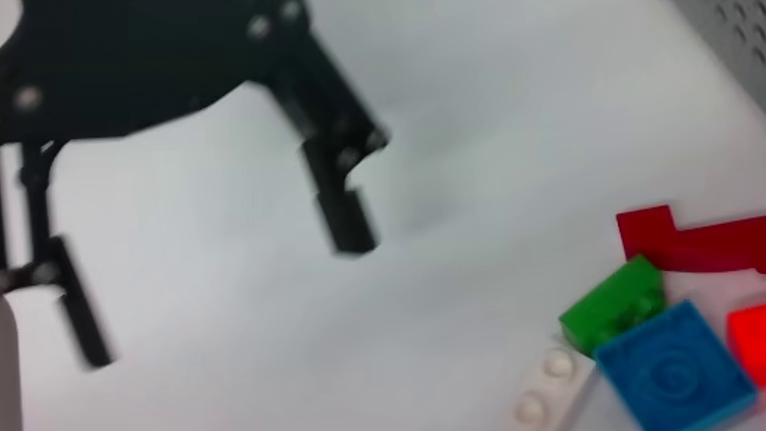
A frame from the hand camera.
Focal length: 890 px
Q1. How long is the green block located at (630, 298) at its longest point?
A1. 3.3 centimeters.

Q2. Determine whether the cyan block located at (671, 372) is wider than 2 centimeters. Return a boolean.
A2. True

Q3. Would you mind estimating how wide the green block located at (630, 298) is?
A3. 1.5 centimeters.

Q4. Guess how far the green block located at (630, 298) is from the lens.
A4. 26.3 centimeters.

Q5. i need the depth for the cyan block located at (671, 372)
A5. 24.9 centimeters.

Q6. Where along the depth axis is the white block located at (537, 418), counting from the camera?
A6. 26.3 centimeters.

